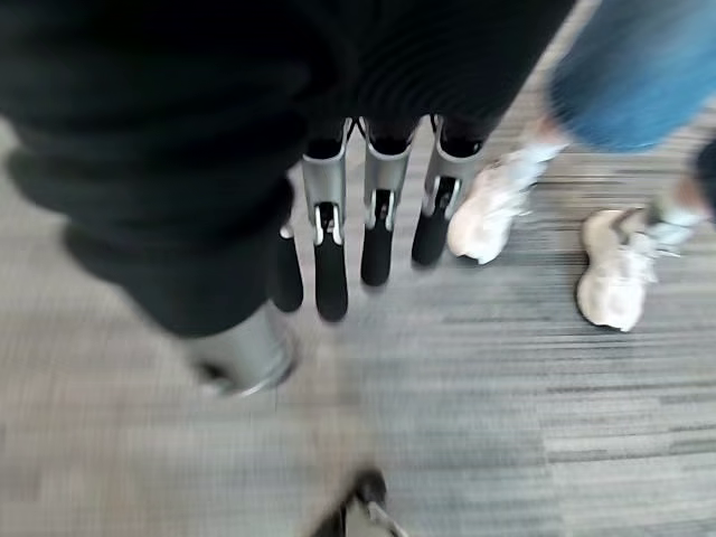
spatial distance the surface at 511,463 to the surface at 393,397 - 22.1 centimetres
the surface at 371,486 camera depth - 57.7 centimetres
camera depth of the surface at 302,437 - 59.8 centimetres
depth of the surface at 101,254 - 7.6 centimetres
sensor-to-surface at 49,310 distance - 65.0 centimetres
